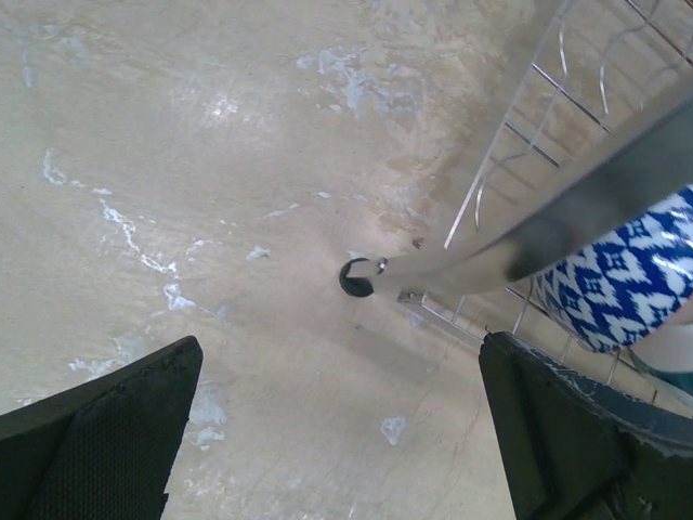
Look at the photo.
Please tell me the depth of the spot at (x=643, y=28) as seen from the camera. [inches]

roughly 13.7 in

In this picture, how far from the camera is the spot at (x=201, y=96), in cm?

roughly 26.0 cm

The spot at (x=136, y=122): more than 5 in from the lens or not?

yes

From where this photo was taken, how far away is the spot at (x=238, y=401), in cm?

roughly 25.8 cm

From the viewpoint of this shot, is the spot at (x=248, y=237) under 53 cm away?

yes

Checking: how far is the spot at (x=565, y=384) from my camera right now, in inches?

roughly 3.9 in

